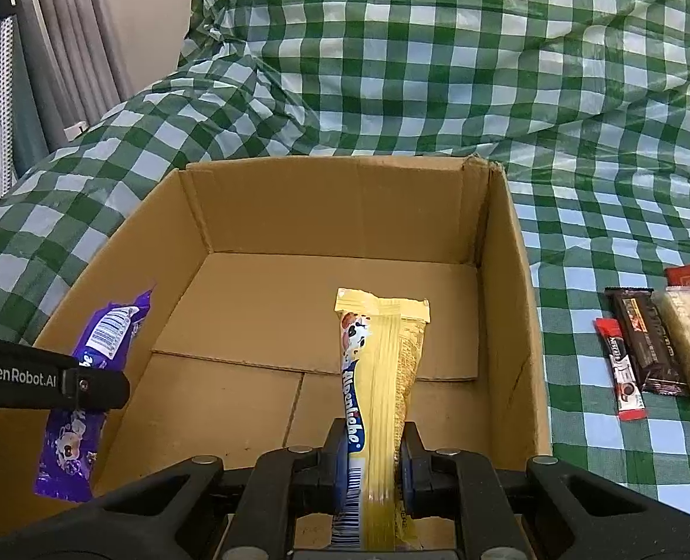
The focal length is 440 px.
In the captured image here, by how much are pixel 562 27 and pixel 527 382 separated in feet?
1.69

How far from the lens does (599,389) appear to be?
29.4 cm

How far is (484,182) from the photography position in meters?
0.32

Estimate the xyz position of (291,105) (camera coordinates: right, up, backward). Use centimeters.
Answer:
(-7.9, 25.1, -59.5)

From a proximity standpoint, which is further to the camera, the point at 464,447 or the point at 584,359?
the point at 584,359

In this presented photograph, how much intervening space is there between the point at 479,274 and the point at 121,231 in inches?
11.48

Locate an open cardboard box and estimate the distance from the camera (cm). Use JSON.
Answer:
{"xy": [520, 310], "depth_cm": 21.1}

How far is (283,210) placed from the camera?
38.5cm

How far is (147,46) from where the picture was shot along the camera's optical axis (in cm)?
82.1

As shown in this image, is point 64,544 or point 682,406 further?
point 682,406

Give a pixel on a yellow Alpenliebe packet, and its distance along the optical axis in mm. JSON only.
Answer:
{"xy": [379, 369], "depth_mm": 139}

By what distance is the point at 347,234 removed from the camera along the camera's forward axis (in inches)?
15.32

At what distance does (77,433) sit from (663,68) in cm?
69.9

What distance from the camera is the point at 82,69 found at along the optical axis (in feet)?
2.39

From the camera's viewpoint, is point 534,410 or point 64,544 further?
point 534,410

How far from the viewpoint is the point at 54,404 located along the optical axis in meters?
0.14

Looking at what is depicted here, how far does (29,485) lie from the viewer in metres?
0.19

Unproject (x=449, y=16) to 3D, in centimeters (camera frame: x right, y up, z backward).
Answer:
(13.0, 35.6, -49.8)

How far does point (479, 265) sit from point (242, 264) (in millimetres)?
218
